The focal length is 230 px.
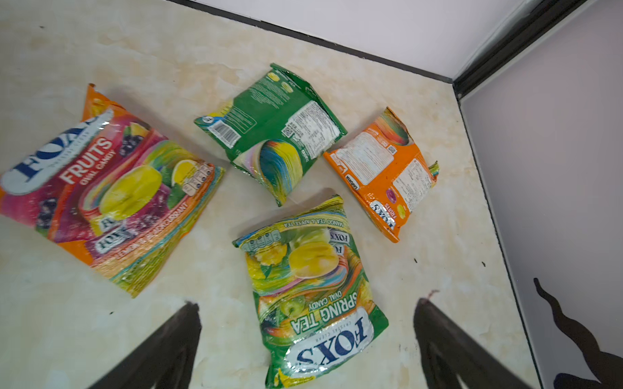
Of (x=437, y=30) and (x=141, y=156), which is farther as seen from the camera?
(x=437, y=30)

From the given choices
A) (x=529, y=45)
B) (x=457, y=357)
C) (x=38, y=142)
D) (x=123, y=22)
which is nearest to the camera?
(x=457, y=357)

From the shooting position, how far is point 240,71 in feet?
1.063

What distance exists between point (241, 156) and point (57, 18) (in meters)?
0.280

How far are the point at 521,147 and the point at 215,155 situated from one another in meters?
0.519

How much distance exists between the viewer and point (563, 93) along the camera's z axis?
37.3 centimetres

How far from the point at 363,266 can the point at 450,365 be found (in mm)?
185

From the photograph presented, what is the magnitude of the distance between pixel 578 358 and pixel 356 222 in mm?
373

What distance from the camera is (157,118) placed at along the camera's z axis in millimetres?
265

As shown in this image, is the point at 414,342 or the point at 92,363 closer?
the point at 92,363

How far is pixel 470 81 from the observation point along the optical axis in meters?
0.499

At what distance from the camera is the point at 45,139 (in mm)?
223

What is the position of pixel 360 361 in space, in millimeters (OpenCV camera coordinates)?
(52, 167, 254)

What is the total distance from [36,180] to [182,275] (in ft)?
0.454

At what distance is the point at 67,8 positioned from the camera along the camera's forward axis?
27.1 cm

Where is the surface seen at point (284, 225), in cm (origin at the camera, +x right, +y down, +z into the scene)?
(-3.0, 3.1, 24.7)

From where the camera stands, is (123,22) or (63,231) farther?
(123,22)

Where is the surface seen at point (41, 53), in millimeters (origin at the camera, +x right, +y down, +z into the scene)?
(-306, -148, 246)

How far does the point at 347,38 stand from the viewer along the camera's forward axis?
1.448 ft

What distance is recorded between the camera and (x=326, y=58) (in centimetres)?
38.8

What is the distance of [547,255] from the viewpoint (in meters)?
0.380

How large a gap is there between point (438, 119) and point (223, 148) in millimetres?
382

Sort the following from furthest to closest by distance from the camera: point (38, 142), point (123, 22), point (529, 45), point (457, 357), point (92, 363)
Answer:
point (529, 45) > point (123, 22) > point (38, 142) > point (92, 363) > point (457, 357)
